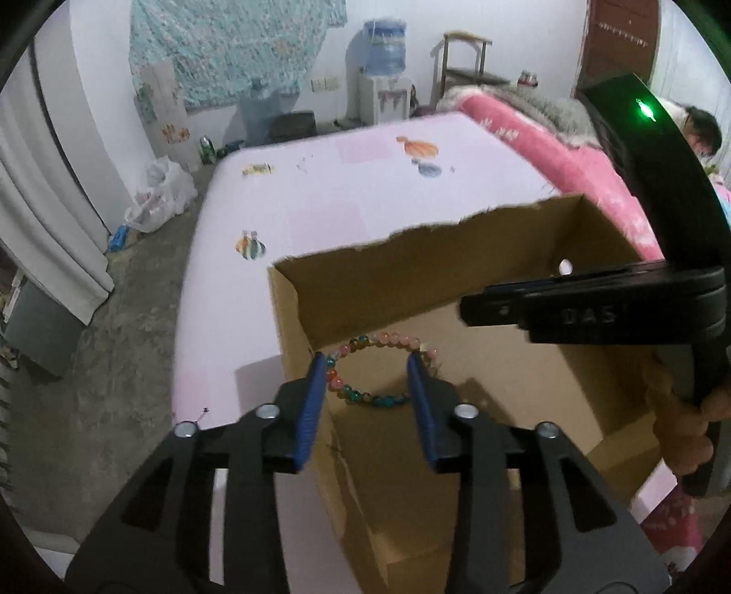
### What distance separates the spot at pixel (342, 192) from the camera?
0.388 metres.

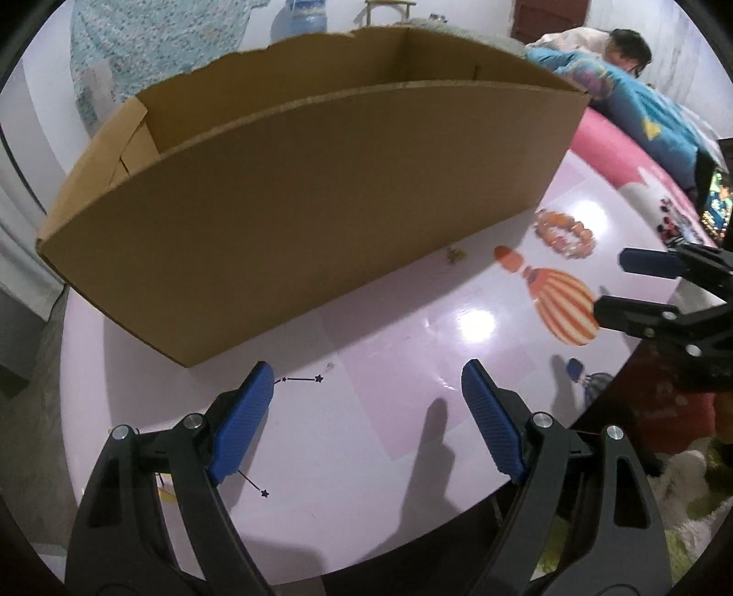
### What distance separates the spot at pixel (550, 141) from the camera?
0.132 metres.

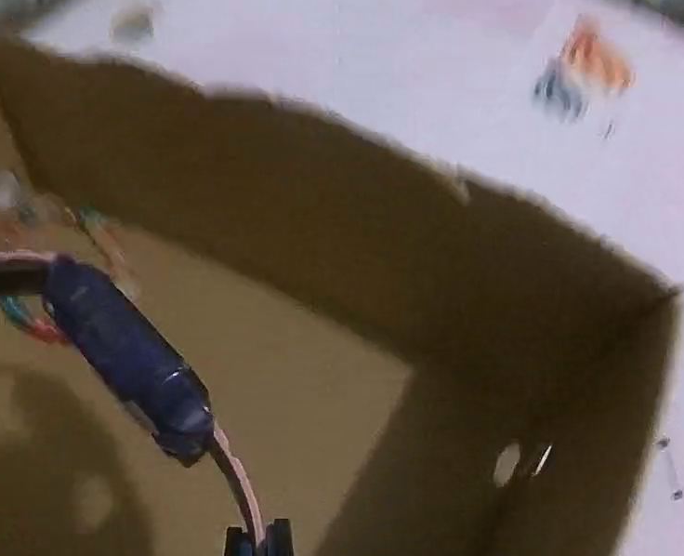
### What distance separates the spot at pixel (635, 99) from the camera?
0.379 metres.

